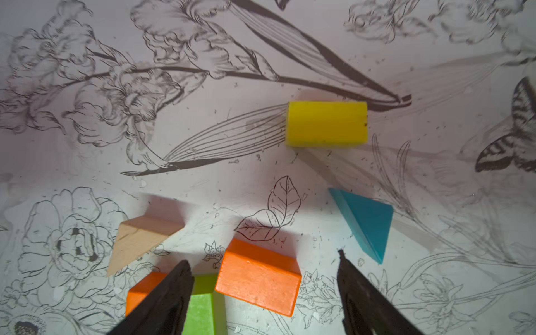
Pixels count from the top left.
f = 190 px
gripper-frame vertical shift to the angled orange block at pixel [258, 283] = 4.7 cm down
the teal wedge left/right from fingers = 7.5 cm to the right
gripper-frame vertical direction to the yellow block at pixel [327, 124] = up
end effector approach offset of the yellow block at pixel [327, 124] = 8.1 cm
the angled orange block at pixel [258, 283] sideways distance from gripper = 0.4 cm to the left
